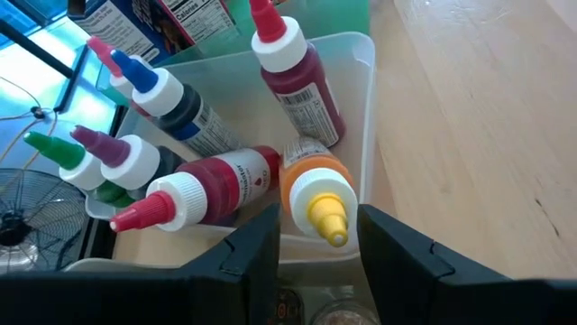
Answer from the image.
Please find the distance between the red-capped bottle near 203,189 and the gripper's fingertips.
1. 0.043 m
2. 0.064 m
3. 0.028 m
4. 0.019 m
Answer:
2.
Tool frame: the yellow-tipped orange bottle near 317,195's up/down offset from the tool axis?
Answer:
Up: 0.006 m
How far must the end effector move forward until its tips are level with the yellow-tipped orange bottle near 317,195?
Answer:
0.006 m
